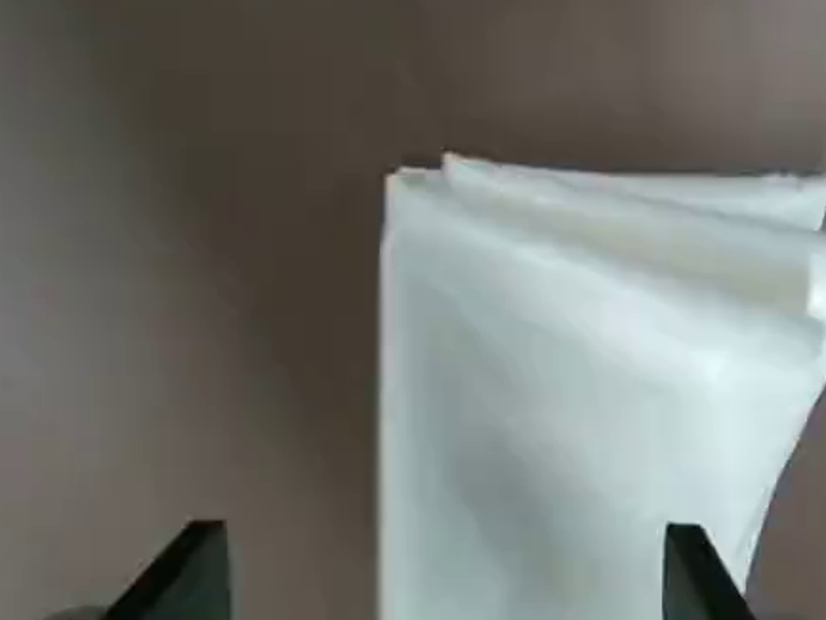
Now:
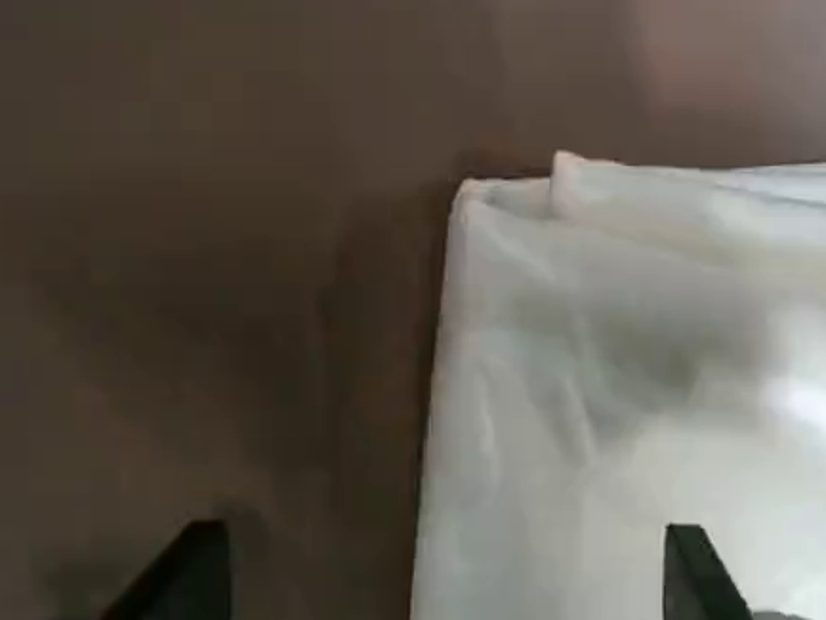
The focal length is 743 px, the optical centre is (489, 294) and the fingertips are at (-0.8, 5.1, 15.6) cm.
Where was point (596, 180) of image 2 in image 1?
[470, 173]
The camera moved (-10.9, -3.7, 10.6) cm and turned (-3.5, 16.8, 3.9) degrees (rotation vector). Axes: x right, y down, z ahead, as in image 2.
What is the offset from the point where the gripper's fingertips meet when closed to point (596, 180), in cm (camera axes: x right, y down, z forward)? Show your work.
Same point in image 1: (470, 173)
Lens distortion: small
Corrected for the turn = (470, 173) rotated by (3.5, -16.8, -3.9) degrees = (232, 127)
Shift in x = 232 - 596 = -364 px
Pixels from centre = 232 - 489 = -257 px
Depth = (focal length * move right - pixels from centre * move ahead) / shift = (743 * (-10.9) - (-257) * 10.6) / (-364) = (-8098.7 - (-2724.2)) / (-364) = -5374.5 / (-364) = 14.8 cm
Right of the camera = (x - centre x) * depth / focal length = (596 - 489) * 14.8 / 743 = 2.1 cm
Down from the camera = (y - centre y) * depth / focal length = (180 - 294) * 14.8 / 743 = -2.3 cm
Offset = (right, down, depth) - fingertips = (2.1, -2.3, 14.8) - (-0.8, 5.1, 15.6) = (2.9, -7.4, -0.8) cm
Is that point where the fingertips would close? no
